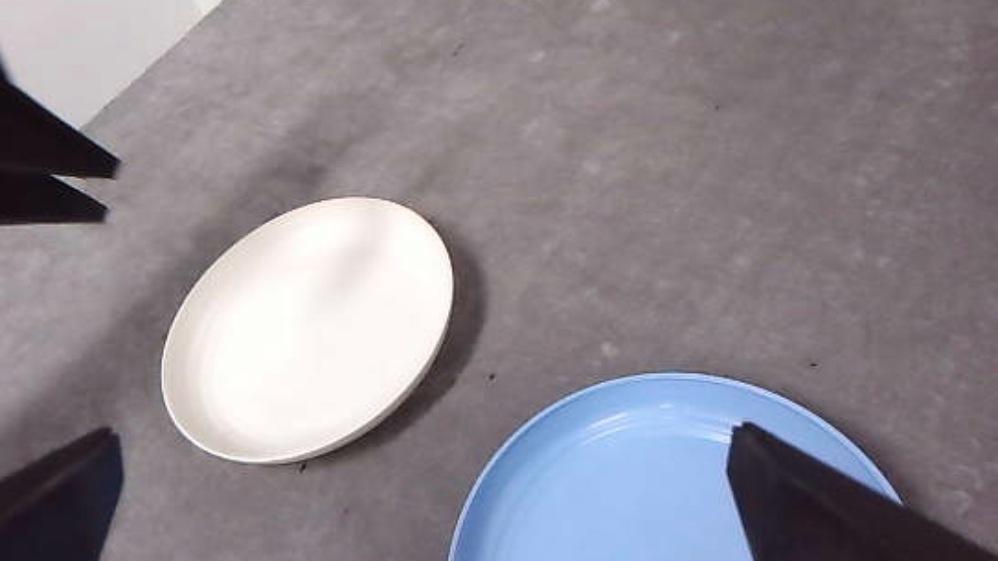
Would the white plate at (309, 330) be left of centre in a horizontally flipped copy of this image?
No.
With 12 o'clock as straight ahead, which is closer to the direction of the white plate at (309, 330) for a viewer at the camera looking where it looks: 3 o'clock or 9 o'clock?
9 o'clock.
